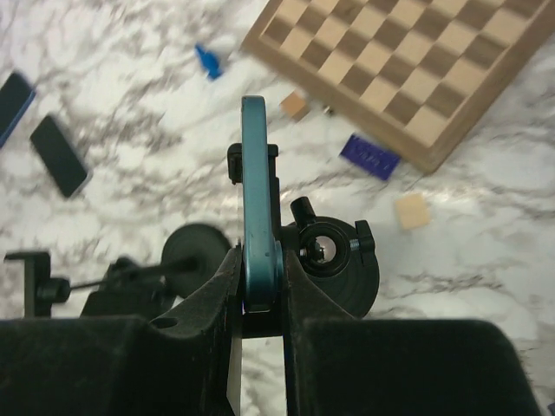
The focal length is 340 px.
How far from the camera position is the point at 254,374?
44.3 centimetres

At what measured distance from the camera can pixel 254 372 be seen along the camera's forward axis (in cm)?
44.3

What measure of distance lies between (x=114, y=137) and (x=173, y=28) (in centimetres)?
19.1

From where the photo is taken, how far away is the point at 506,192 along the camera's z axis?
0.356 m

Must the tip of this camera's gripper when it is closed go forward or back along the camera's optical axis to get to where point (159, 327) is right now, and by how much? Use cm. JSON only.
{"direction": "back", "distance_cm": 8.2}

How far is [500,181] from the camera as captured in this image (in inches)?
14.08

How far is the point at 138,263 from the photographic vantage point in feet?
1.676

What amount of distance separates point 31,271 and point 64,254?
1.037ft

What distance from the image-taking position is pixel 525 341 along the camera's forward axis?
0.345m

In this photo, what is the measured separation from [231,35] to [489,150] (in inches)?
14.20

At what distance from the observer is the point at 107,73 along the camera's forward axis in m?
0.545

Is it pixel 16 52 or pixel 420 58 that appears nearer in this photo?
pixel 420 58

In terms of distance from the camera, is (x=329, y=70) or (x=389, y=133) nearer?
(x=389, y=133)

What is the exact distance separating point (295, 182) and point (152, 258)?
0.802 feet

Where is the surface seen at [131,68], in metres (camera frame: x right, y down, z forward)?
(-0.233, -0.223, 0.530)

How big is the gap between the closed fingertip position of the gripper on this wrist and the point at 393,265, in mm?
281

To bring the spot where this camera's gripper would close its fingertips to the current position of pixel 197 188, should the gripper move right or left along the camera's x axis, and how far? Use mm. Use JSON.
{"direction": "left", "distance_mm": 110}

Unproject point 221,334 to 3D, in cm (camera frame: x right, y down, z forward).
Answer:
(-1.3, 2.7, 7.4)

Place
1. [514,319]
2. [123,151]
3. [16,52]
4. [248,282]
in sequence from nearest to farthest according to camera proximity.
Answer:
[248,282]
[514,319]
[123,151]
[16,52]

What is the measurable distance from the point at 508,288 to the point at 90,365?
0.416 metres

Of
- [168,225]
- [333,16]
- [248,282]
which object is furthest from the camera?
[168,225]

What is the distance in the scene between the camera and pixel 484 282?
35.9cm

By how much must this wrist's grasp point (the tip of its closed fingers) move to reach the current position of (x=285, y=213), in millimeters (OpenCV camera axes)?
(14, -15, 287)

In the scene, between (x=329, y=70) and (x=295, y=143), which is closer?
(x=329, y=70)

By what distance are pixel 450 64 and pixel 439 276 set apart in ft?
0.748

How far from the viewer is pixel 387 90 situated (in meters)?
0.376

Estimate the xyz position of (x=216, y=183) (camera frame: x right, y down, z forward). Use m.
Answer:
(-0.088, -0.037, 0.471)
